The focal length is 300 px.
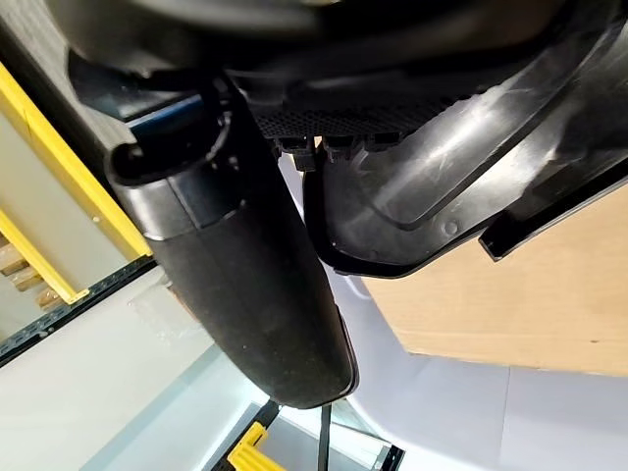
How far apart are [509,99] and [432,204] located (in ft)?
0.20

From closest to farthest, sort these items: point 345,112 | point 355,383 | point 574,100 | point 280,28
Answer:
point 280,28
point 345,112
point 355,383
point 574,100

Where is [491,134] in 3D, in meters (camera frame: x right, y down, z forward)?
(0.093, -0.056, 0.156)

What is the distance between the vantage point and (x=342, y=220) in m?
0.19

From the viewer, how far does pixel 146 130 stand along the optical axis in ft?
0.17

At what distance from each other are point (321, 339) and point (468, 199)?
13.7 centimetres

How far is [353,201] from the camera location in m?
0.18

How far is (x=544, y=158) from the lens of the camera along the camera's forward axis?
0.500 feet

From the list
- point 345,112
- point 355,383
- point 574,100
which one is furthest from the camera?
point 574,100

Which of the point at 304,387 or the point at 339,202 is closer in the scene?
the point at 304,387

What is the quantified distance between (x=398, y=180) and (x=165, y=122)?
147mm

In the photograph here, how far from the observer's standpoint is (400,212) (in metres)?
0.18

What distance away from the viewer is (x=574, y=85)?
135 millimetres

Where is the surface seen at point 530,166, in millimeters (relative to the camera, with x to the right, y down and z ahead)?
(113, -40, 156)

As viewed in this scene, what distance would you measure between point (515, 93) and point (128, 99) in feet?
0.55

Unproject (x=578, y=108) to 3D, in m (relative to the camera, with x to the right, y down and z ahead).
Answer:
(0.122, -0.062, 0.137)

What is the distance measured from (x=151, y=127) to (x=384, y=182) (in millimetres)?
146

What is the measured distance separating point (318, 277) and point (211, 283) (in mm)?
26

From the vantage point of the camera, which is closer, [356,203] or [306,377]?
[306,377]

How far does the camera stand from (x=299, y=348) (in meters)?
0.07

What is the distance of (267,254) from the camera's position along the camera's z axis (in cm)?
6.1

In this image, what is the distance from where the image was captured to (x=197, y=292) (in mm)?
62

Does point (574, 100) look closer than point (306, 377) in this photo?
No
